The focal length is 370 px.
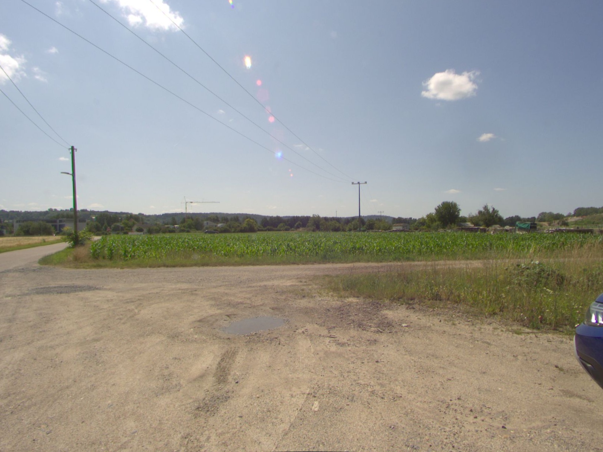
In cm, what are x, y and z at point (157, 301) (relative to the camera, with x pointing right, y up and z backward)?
(-305, -156, -792)

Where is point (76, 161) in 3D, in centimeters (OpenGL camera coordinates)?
(-1882, 521, -3148)

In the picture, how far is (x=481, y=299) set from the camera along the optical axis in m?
6.68

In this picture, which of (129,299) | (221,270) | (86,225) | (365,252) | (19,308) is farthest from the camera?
(86,225)

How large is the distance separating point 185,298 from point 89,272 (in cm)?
696

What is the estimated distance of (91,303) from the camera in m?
7.83

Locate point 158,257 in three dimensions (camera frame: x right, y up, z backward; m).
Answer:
(-6.77, -1.46, -17.71)

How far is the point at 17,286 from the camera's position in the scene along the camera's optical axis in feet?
33.2

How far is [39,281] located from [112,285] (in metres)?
2.60

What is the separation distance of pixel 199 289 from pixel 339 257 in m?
8.14

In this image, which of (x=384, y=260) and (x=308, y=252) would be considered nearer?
(x=384, y=260)

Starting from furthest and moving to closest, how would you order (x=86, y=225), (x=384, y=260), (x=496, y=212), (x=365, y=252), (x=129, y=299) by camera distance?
1. (x=496, y=212)
2. (x=86, y=225)
3. (x=365, y=252)
4. (x=384, y=260)
5. (x=129, y=299)

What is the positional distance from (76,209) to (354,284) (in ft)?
98.9

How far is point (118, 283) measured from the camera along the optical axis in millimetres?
10682

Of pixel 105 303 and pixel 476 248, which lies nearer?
pixel 105 303

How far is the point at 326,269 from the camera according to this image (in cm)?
1360

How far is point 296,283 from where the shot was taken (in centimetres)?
1056

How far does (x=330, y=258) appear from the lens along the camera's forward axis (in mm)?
16082

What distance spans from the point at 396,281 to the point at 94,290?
749 centimetres

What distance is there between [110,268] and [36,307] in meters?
7.66

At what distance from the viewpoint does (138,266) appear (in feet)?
49.1

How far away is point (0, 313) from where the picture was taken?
22.0 ft

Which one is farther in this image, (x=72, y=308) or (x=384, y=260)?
(x=384, y=260)
